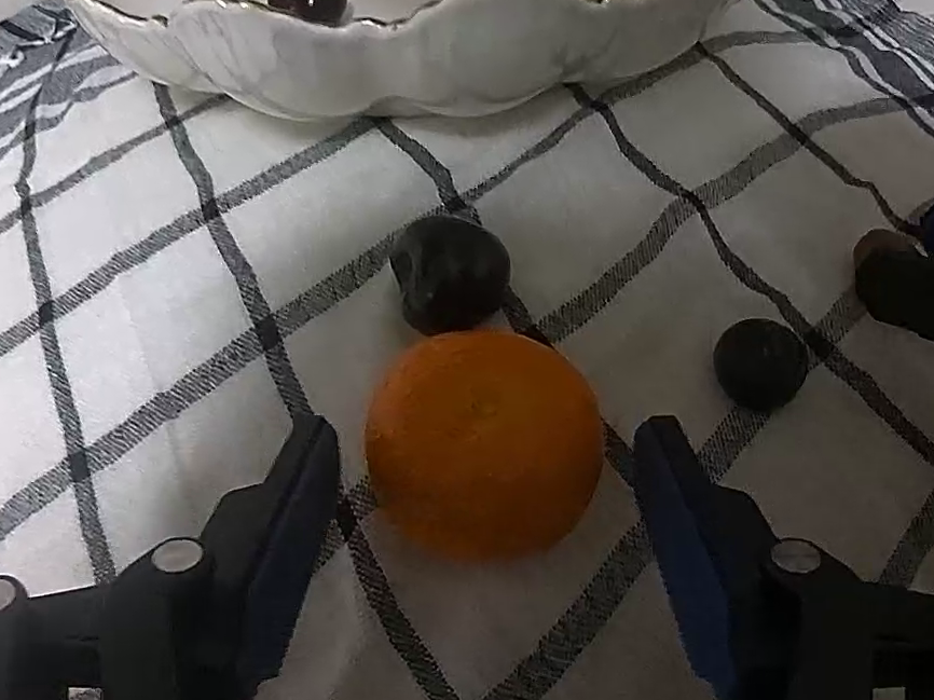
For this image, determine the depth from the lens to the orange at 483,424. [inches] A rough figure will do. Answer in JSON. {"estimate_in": 4}
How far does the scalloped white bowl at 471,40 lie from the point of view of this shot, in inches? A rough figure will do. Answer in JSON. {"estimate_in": 6}
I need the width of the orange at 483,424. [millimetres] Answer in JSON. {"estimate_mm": 42}
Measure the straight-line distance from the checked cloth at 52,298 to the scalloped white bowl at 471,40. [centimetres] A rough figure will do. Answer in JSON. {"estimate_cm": 14}
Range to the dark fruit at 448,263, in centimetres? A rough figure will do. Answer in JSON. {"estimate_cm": 15}
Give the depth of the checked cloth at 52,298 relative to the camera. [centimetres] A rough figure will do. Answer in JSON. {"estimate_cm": 17}
